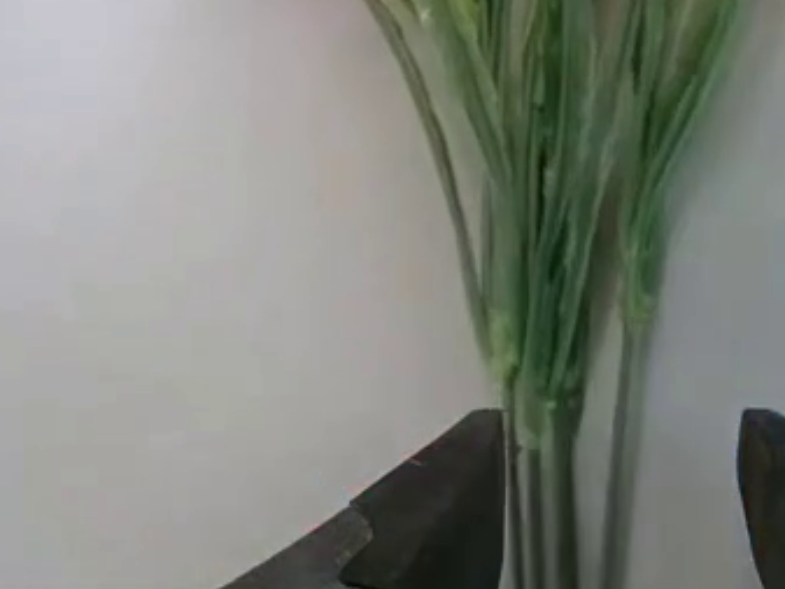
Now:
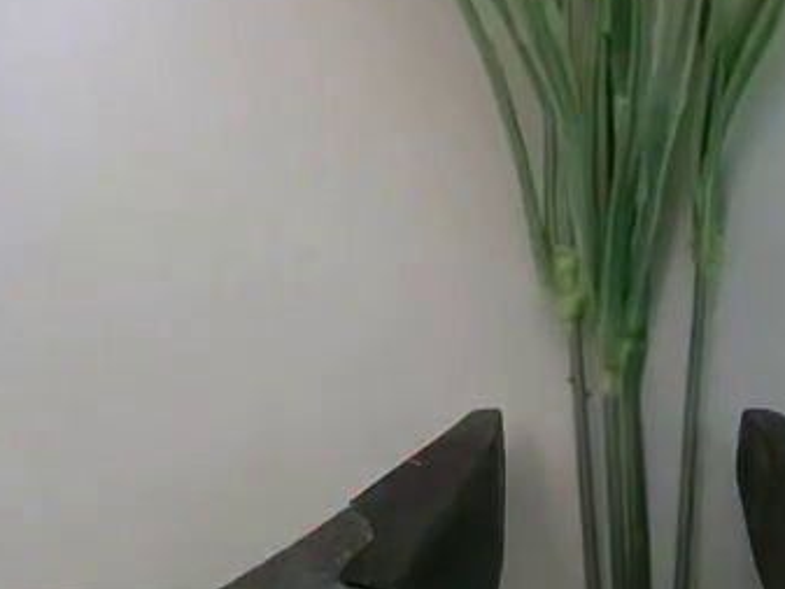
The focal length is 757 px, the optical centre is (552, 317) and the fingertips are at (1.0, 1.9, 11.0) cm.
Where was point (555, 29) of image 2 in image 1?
[491, 104]
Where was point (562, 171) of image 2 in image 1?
[499, 233]
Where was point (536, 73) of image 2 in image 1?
[473, 141]
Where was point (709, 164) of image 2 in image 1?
[637, 227]
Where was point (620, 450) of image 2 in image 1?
[551, 491]
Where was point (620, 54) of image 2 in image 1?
[550, 126]
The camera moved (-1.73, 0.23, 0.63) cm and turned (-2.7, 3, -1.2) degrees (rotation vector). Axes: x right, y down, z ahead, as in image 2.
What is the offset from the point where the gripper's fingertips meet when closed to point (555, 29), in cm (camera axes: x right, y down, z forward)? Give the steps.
Match in image 1: (491, 104)
Lens distortion: small
Corrected for the turn = (491, 104) rotated by (2.7, -3, 1.2) degrees = (455, 62)
Shift in x = 455 − 555 = -100 px
Pixels from centre = 455 − 552 = -97 px
Depth = (focal length × move right − pixels from centre × move ahead) / shift = (757 × (-1.73) − (-97) × 0.63) / (-100) = (-1309.61 − (-61.11)) / (-100) = -1248.5 / (-100) = 12.5 cm
Right of the camera = (x − centre x) × depth / focal length = (555 − 552) × 12.5 / 757 = 0.0 cm
Down from the camera = (y − centre y) × depth / focal length = (29 − 317) × 12.5 / 757 = -4.8 cm
From the fingertips = (right, down, depth) − fingertips = (0.0, -4.8, 12.5) − (1.0, 1.9, 11.0) = (-1.0, -6.7, 1.5) cm
Between the fingers? no
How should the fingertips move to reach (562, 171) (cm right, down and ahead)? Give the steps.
Match in image 1: (499, 233)
Lens distortion: small
Corrected for the turn = (499, 233) rotated by (2.7, -3, 1.2) degrees = (461, 195)
Shift in x = 461 − 562 = -101 px
Pixels from centre = 461 − 552 = -91 px
Depth = (focal length × move right − pixels from centre × move ahead) / shift = (757 × (-1.73) − (-91) × 0.63) / (-101) = (-1309.61 − (-57.33)) / (-101) = -1252.28 / (-101) = 12.4 cm
Right of the camera = (x − centre x) × depth / focal length = (562 − 552) × 12.4 / 757 = 0.2 cm
Down from the camera = (y − centre y) × depth / focal length = (171 − 317) × 12.4 / 757 = -2.4 cm
From the fingertips = (right, down, depth) − fingertips = (0.2, -2.4, 12.4) − (1.0, 1.9, 11.0) = (-0.8, -4.3, 1.4) cm
Between the fingers? no
